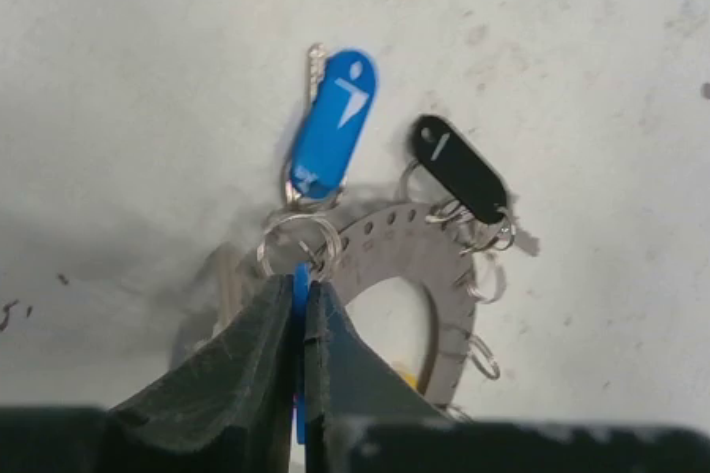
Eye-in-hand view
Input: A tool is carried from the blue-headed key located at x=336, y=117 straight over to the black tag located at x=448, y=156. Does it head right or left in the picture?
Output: Right.
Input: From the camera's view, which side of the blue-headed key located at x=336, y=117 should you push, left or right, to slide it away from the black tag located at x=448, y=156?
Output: Right.
